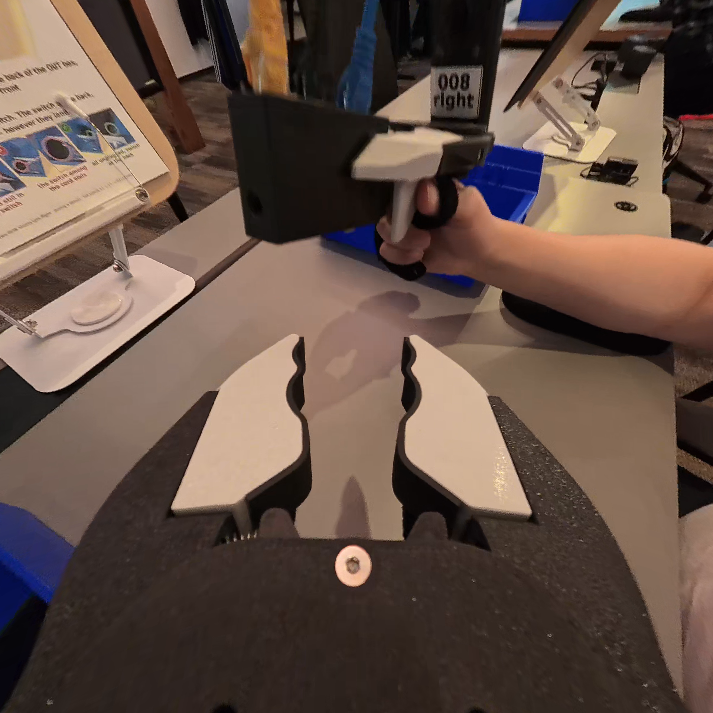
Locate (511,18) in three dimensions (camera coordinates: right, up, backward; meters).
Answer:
(0.745, 1.624, -1.437)

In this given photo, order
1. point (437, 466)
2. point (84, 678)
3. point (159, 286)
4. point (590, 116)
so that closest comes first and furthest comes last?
1. point (84, 678)
2. point (437, 466)
3. point (159, 286)
4. point (590, 116)

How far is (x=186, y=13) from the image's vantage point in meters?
3.56

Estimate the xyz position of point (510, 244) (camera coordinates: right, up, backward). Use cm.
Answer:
(14.1, 10.3, -27.4)

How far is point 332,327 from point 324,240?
19.7cm

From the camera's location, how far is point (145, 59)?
713mm

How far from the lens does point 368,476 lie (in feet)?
0.90

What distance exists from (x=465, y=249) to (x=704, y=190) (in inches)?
98.67

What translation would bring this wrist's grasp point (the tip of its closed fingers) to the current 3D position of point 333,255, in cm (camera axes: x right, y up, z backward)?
(-3.6, 15.2, -33.1)

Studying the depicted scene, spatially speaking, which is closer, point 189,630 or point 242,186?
point 189,630

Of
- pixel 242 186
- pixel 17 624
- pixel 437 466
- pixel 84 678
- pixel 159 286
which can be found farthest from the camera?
pixel 159 286

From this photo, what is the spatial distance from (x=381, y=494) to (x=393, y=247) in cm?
21.4

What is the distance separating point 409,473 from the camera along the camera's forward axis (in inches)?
2.76

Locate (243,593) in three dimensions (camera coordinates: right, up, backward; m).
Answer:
(-0.017, -0.036, -0.046)

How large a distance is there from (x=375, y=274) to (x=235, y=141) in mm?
334

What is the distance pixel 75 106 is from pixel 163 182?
86 mm

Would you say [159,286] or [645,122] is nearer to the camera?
[159,286]

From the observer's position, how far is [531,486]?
6.7cm

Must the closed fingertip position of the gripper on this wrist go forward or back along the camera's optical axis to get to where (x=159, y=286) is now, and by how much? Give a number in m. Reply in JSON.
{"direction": "forward", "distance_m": 0.300}

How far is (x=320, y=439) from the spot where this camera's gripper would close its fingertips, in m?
0.18

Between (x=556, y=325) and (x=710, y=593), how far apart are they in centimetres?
26.6

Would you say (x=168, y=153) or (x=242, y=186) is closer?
(x=242, y=186)

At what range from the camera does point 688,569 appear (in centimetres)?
27.5

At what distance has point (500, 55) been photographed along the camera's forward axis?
125.0 centimetres

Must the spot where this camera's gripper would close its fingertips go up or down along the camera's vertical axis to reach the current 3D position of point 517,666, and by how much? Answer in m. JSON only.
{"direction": "down", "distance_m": 0.049}

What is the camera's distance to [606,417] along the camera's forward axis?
0.969 feet

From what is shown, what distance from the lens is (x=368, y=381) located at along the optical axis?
334 millimetres
